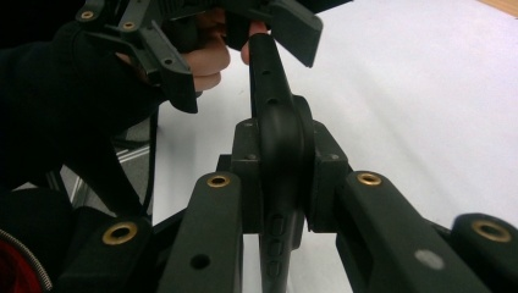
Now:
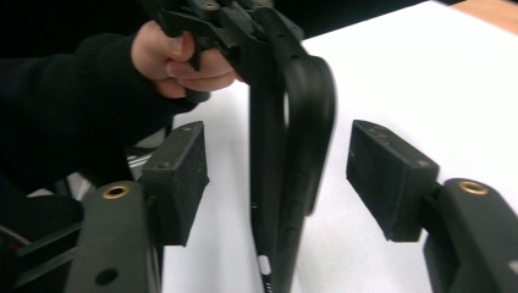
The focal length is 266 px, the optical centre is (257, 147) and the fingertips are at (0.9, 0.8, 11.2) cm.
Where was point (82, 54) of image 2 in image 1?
[61, 40]
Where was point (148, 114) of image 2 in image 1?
[132, 103]
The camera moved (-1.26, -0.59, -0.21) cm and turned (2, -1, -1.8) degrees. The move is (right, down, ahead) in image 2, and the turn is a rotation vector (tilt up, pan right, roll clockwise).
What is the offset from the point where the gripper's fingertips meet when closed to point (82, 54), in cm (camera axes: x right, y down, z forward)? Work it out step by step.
In image 1: (61, 40)
Lens distortion: small
Without the rotation = (61, 40) rotated by (-2, 1, 1.8) degrees = (74, 46)
Disparity in x = 74 - 82 = -8 px, too small to triangulate
Depth by eye ~ 25.3 cm
Right of the camera ~ -16.9 cm
Down from the camera ~ -9.0 cm
Offset = (right, down, depth) - fingertips = (-16.9, -9.0, 25.3) - (0.9, 0.8, 11.2) = (-17.8, -9.8, 14.1) cm
Between the fingers? no
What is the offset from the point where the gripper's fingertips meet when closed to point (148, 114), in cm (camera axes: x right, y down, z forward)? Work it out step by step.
In image 1: (132, 103)
Lens distortion: small, but the shift is too small to rely on once the turn is undone
Depth by eye ~ 27.2 cm
Right of the camera ~ -11.3 cm
Down from the camera ~ -3.4 cm
Offset = (right, down, depth) - fingertips = (-11.3, -3.4, 27.2) - (0.9, 0.8, 11.2) = (-12.2, -4.2, 16.0) cm
Between the fingers? no
